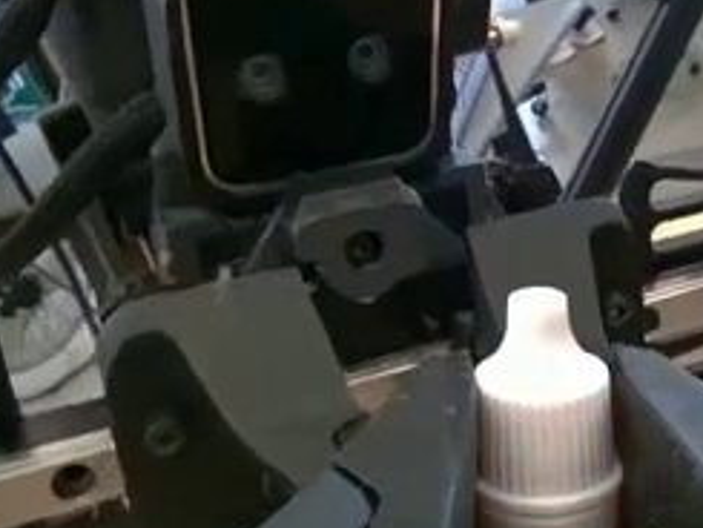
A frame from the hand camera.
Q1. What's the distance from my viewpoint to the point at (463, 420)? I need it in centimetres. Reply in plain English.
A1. Depth: 8.6 centimeters.

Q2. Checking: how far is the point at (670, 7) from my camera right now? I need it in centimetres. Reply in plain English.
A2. Estimated at 47.3 centimeters.

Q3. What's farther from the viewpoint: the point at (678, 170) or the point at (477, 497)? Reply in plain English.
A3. It's the point at (678, 170).

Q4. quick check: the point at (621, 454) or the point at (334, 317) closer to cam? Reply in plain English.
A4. The point at (621, 454) is closest.

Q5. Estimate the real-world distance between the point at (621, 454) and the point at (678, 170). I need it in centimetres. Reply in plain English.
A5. Straight line: 8.9 centimeters.

